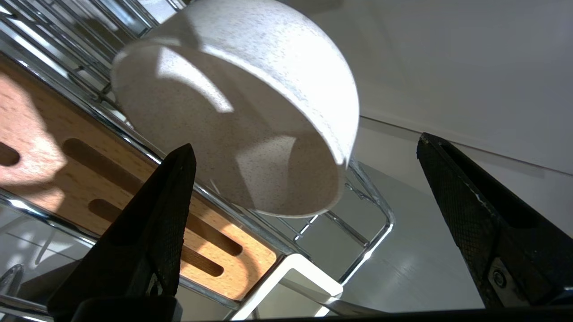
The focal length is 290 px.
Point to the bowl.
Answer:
(237, 103)

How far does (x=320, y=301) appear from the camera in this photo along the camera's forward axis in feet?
0.74

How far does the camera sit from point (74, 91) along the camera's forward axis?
121 millimetres

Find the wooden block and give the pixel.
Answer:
(67, 156)

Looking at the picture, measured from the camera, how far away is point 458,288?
0.21 meters

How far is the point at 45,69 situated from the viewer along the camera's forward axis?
114mm

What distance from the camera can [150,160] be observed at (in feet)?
0.45
